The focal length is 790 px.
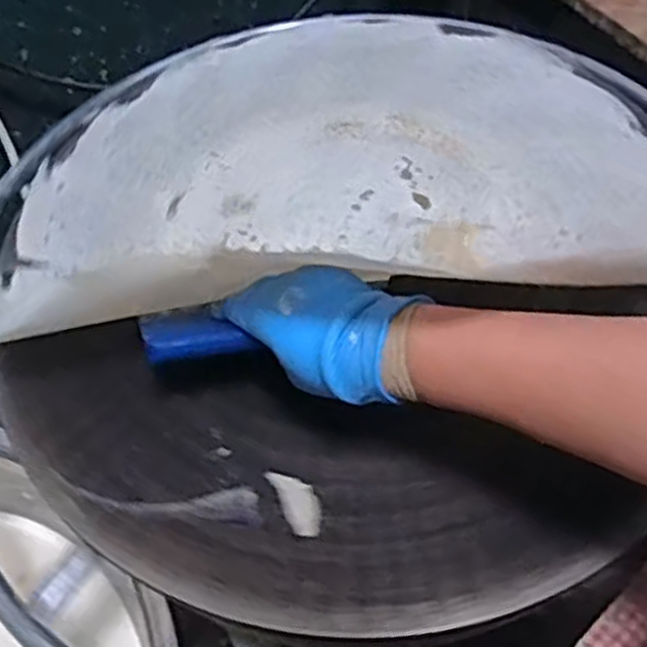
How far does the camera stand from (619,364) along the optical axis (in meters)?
0.371

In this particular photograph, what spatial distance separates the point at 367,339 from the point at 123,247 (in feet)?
0.937

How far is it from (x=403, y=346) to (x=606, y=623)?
322 millimetres

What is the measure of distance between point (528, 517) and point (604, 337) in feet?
0.564

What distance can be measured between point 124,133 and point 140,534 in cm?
37.5

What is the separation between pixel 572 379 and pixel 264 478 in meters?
0.236

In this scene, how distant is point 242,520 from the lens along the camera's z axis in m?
0.521

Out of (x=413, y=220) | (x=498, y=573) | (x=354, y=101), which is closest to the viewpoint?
(x=498, y=573)

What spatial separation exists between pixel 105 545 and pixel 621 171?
0.494 m

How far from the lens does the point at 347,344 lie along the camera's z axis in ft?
1.466

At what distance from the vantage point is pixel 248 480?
1.760 ft

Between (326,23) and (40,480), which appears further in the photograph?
(326,23)

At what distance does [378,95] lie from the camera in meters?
0.727

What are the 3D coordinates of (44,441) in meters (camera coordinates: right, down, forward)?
(-0.195, 0.082, 0.557)

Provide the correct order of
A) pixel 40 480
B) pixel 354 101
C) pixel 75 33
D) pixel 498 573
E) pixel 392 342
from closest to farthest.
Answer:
pixel 392 342
pixel 498 573
pixel 40 480
pixel 354 101
pixel 75 33

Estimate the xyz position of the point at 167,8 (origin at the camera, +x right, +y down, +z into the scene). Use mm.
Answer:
(-215, -435, 1066)

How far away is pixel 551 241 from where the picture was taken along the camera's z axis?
2.017 ft

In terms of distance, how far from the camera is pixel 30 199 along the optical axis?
67.6cm

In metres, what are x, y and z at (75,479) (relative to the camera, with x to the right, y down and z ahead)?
(-0.169, 0.106, 0.544)

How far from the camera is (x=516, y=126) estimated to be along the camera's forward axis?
0.703m

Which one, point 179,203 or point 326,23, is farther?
point 326,23

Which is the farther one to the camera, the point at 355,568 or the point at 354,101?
the point at 354,101

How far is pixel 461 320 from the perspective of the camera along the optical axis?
1.380 feet
